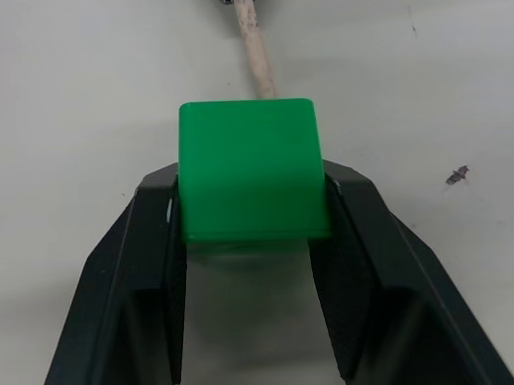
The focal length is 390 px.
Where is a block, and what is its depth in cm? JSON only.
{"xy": [253, 169], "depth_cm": 7.5}
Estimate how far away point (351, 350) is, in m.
0.065
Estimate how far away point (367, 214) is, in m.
0.067
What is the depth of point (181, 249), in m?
0.072
